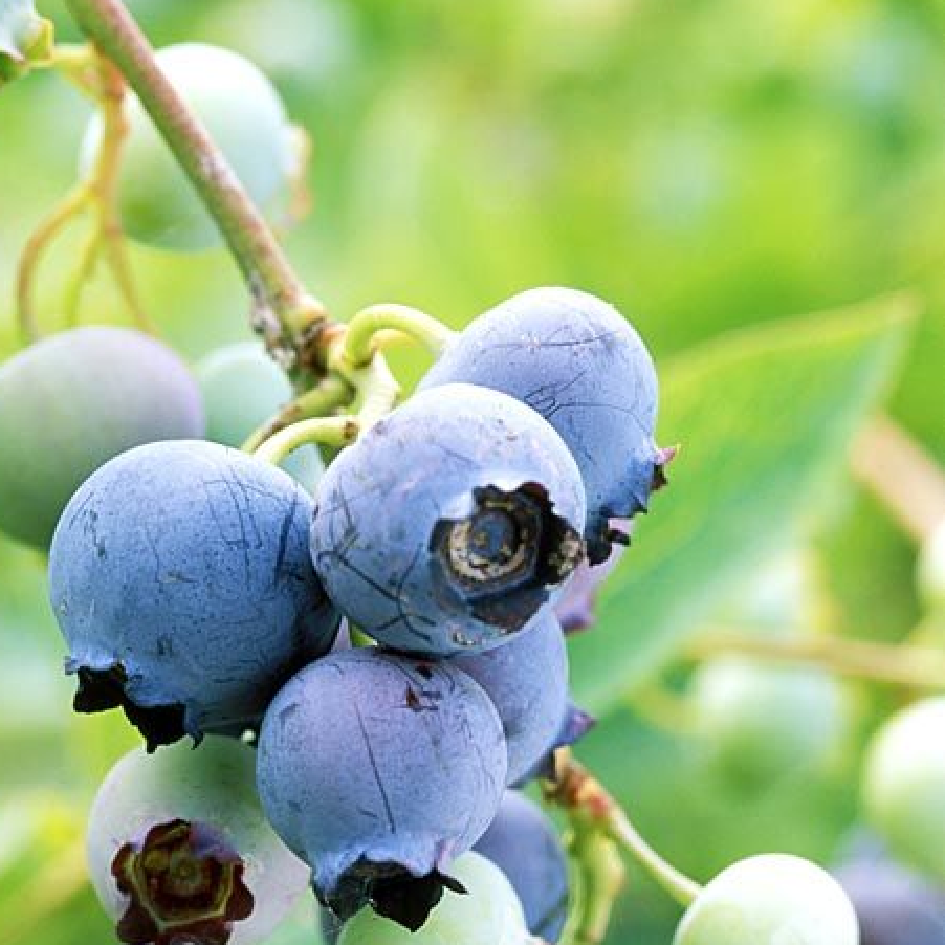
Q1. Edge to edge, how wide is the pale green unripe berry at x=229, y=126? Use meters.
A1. ~0.011 m.

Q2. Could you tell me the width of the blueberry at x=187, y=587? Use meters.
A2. ~0.014 m.

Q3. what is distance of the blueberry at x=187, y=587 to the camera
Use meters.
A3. ~0.145 m.

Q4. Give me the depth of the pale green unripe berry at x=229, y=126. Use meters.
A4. ~0.186 m.

